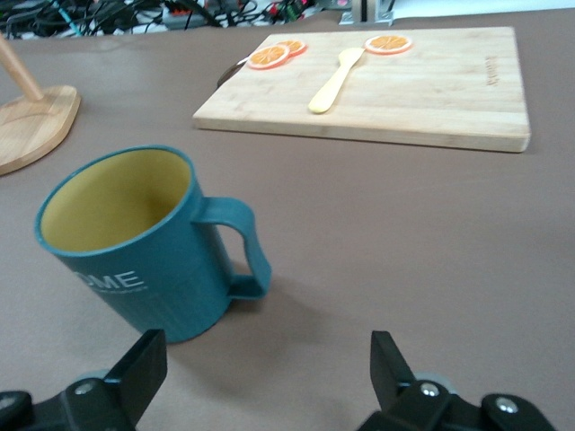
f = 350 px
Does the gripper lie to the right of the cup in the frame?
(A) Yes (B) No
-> (A) Yes
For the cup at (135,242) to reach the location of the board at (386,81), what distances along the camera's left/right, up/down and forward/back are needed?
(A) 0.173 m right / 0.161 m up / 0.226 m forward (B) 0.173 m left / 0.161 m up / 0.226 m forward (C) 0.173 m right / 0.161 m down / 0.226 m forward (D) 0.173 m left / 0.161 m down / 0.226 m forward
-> (A) 0.173 m right / 0.161 m up / 0.226 m forward
